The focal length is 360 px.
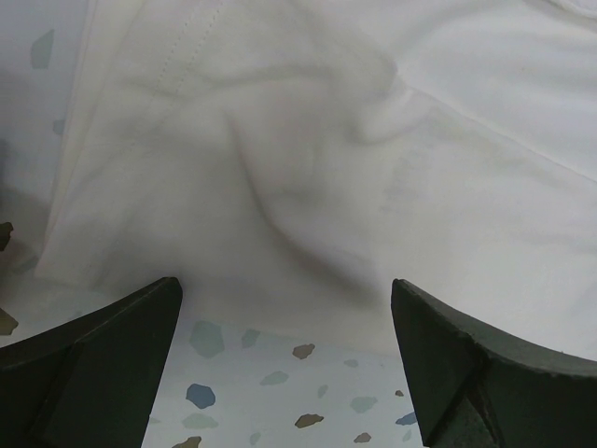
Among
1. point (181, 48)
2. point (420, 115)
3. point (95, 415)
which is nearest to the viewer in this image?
point (95, 415)

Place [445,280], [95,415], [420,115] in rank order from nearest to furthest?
[95,415] < [420,115] < [445,280]

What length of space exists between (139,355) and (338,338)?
0.097 m

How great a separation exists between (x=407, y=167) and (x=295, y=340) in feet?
0.311

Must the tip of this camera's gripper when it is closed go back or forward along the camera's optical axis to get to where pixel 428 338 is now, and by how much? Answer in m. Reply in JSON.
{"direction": "back", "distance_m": 0.043}

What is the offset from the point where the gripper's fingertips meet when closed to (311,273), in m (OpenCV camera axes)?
(0.011, -0.003, 0.016)

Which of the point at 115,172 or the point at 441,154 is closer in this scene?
the point at 115,172

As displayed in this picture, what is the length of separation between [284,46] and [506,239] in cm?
14.1

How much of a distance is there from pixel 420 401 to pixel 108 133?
139mm

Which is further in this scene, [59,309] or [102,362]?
[59,309]

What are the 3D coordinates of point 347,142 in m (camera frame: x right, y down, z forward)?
(0.018, -0.035, 0.150)

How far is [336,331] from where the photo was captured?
6.96 inches

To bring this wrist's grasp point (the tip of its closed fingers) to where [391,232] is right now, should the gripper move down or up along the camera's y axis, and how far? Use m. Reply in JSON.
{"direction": "up", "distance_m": 0.022}

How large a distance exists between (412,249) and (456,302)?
1.70 inches

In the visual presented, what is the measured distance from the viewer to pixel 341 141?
149mm

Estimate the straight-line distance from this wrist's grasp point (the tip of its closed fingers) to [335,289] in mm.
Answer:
31

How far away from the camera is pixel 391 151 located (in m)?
0.155

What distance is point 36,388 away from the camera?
68mm

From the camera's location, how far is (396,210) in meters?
0.164

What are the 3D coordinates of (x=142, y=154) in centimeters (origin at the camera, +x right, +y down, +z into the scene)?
(-6.0, -2.7, 13.3)

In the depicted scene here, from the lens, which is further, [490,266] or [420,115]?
[490,266]

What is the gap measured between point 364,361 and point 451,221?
0.272 ft

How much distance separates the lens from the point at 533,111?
0.541ft

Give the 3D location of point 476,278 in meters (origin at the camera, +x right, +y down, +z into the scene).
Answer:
(0.089, 0.027, 0.187)

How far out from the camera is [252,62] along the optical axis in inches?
5.22

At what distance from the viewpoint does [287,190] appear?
0.150m

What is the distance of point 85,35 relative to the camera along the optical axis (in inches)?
4.67
